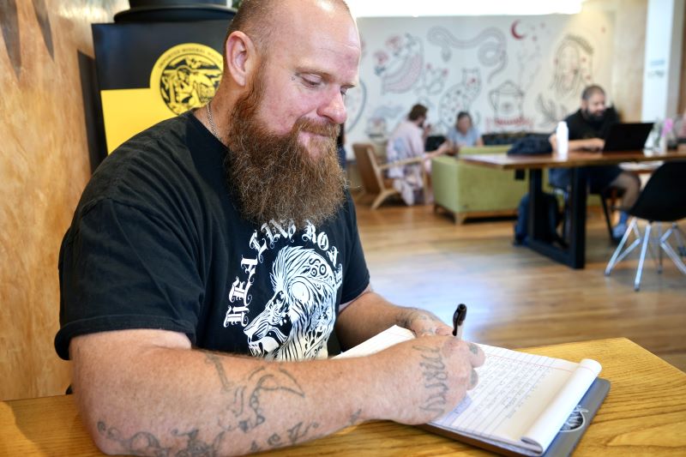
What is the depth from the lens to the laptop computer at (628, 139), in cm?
451.2
